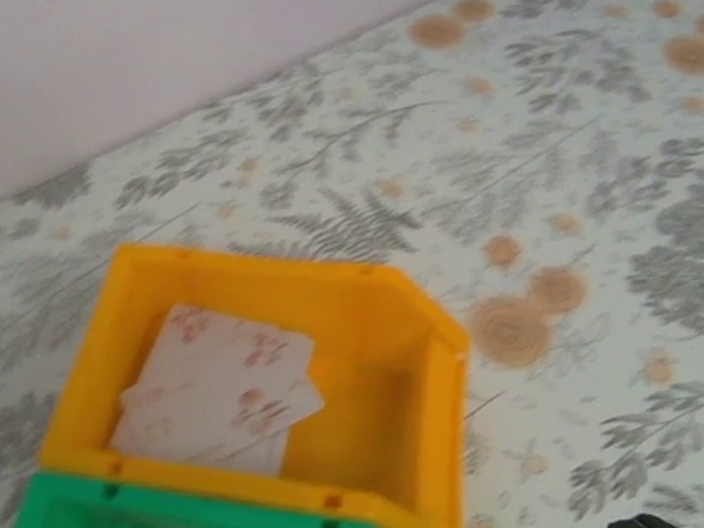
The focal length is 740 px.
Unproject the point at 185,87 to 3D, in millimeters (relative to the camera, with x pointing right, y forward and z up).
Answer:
(-118, 511, 124)

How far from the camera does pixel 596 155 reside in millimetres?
507

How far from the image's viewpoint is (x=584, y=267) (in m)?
0.45

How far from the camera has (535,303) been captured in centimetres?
43.7

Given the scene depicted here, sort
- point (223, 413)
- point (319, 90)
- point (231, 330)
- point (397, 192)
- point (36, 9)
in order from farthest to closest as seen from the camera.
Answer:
point (319, 90) > point (397, 192) > point (36, 9) > point (231, 330) > point (223, 413)

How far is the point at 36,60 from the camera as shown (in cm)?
42.3

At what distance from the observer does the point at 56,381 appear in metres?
0.39

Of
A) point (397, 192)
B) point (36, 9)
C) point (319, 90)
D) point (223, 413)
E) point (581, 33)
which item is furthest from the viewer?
point (581, 33)

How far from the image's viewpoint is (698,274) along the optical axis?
45.2cm

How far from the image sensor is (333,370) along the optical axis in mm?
400

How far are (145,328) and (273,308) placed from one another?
69 millimetres

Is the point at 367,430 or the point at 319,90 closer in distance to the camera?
the point at 367,430

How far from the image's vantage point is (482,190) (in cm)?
48.6

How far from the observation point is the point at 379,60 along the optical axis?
22.03 inches

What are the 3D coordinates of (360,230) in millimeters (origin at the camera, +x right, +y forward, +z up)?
(4, 465, 21)

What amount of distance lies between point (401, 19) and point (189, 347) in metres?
0.34

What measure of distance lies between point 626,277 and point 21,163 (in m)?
0.38

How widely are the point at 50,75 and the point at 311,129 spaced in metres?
0.18

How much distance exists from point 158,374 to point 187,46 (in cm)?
24.2

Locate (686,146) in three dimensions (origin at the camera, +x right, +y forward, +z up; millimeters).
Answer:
(214, 514, 75)

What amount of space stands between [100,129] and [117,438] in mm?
244

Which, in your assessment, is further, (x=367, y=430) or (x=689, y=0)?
(x=689, y=0)

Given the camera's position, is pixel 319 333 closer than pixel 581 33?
Yes
